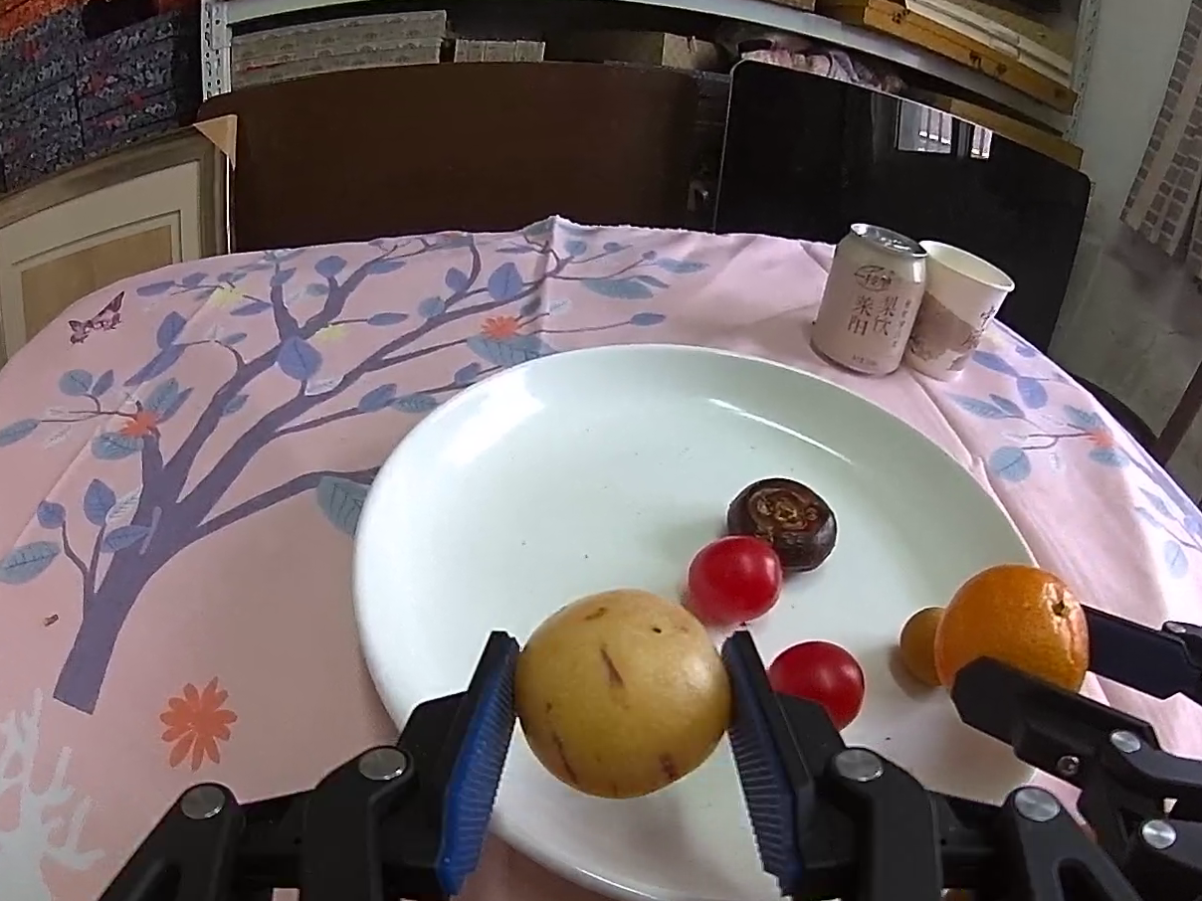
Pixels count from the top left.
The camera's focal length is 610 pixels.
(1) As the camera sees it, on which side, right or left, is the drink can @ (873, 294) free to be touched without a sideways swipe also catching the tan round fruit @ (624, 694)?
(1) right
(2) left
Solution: 1
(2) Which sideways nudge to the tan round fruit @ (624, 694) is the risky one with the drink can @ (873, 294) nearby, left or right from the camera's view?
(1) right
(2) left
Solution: 1
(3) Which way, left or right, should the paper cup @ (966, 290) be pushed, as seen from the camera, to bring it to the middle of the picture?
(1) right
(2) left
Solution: 2
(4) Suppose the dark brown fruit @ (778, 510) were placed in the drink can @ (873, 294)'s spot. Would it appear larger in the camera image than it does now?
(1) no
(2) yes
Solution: 1
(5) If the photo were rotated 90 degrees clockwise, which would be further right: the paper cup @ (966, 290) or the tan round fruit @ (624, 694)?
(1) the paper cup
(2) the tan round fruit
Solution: 1
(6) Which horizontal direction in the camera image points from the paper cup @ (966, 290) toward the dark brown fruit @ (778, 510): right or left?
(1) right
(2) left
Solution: 2
